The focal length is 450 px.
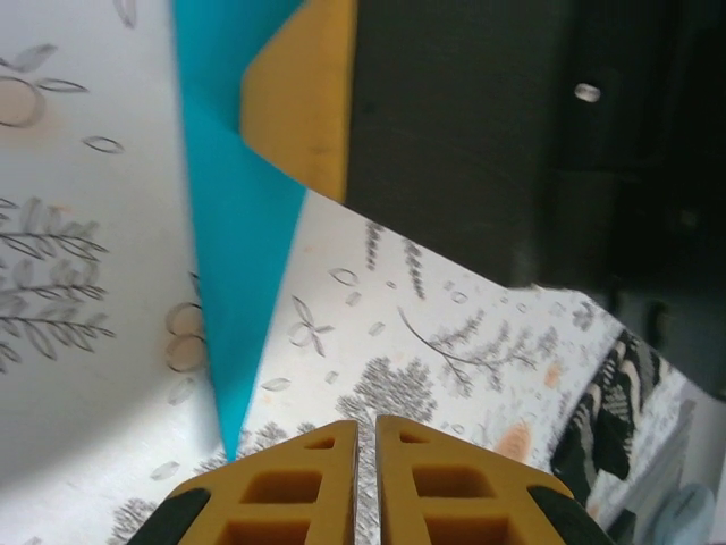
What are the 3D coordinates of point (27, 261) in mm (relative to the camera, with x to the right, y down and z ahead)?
(-60, -2, 80)

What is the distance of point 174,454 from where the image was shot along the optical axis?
10.6 centimetres

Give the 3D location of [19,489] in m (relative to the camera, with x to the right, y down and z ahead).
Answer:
(-0.065, 0.042, 0.086)

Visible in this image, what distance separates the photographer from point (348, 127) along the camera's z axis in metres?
0.07

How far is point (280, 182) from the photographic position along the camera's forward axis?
0.359ft

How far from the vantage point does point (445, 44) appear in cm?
6.5

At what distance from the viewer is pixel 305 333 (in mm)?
125

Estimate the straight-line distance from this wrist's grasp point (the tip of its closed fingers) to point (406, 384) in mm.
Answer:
68

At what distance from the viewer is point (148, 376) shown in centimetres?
9.8

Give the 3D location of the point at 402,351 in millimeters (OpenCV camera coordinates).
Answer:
(15, 27, 155)

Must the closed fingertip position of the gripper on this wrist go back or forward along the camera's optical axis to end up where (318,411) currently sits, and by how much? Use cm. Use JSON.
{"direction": "forward", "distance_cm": 4.0}

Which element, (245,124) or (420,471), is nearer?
(420,471)

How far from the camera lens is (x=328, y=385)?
0.14 metres

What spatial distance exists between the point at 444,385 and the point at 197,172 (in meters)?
0.12

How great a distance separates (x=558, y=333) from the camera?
0.24m

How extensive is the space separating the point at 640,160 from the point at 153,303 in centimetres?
9.4

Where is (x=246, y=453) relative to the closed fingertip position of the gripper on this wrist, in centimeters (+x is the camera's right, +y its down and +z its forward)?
(-3.2, 1.4, 2.6)

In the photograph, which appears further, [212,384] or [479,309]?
[479,309]

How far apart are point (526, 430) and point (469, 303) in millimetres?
103

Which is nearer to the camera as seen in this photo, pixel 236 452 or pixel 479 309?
pixel 236 452

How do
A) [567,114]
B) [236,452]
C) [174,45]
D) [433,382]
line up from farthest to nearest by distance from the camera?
[433,382] > [236,452] > [174,45] > [567,114]

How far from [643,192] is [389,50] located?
0.04 meters

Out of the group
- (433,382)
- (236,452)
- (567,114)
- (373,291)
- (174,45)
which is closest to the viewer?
(567,114)

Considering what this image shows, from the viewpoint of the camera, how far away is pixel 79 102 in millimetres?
81

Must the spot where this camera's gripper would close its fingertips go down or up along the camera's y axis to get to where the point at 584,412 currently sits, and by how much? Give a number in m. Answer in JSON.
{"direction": "down", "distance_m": 0.052}

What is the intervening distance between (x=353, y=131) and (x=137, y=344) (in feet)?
0.21

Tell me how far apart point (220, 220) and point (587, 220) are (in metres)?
0.07
